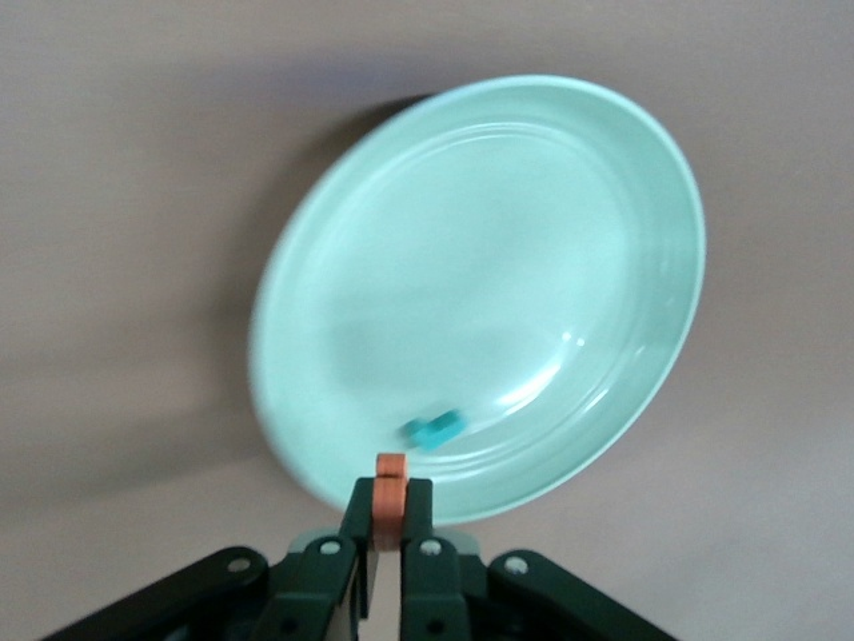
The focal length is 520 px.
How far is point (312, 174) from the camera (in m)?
0.18
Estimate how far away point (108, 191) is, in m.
0.16
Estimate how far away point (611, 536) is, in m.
0.35
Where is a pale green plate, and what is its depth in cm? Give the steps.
Position in the image: (494, 263)
Edges: (298, 479), (656, 121)
Size in pixels = √((656 - 298)² + (479 - 121)²) = 506 px
Actual size ≈ 19.2 cm
Distance = focal length × actual size / size in pixels = 520 × 19.2 / 506 = 19.7 cm
